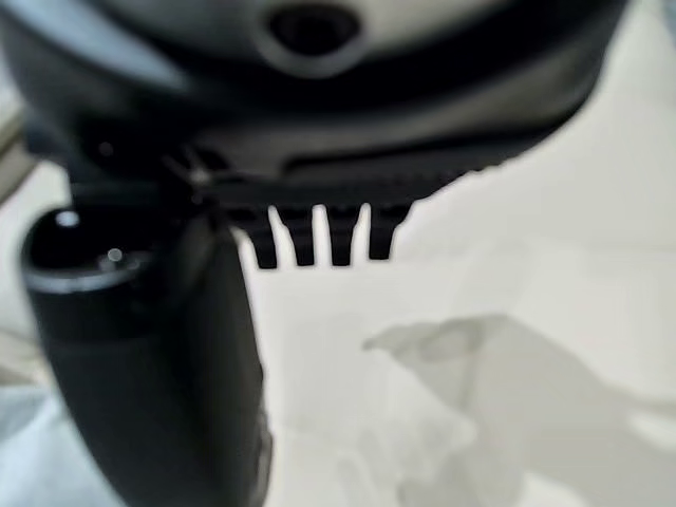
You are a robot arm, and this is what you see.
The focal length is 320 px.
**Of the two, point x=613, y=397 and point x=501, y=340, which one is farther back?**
My answer is point x=501, y=340.

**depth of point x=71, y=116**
I'd estimate 51 mm.

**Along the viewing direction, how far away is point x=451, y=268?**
Approximately 268 mm.

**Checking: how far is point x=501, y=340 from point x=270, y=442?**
It comes to 172 mm.

